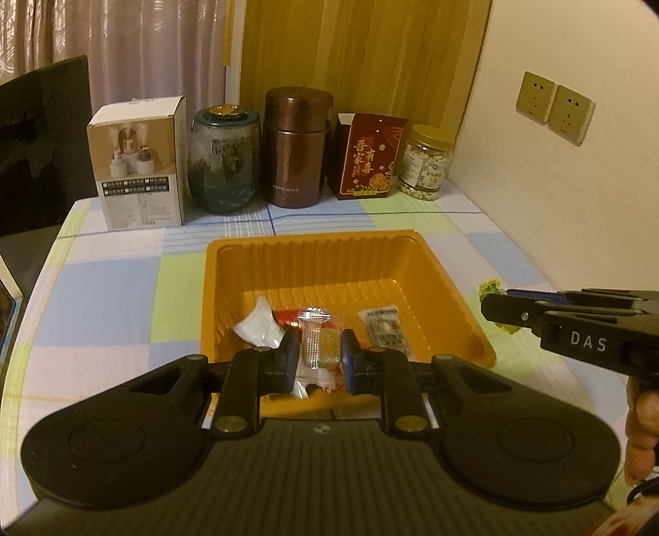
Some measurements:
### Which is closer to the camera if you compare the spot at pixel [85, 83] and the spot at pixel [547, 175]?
The spot at pixel [547, 175]

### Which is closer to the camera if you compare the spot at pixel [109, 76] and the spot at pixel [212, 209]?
The spot at pixel [212, 209]

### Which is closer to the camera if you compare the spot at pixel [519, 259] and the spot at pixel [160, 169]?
The spot at pixel [160, 169]

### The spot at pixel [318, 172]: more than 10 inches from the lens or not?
Yes

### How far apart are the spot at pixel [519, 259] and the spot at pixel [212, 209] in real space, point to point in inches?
22.2 inches

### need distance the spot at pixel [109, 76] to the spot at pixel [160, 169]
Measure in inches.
41.0 inches

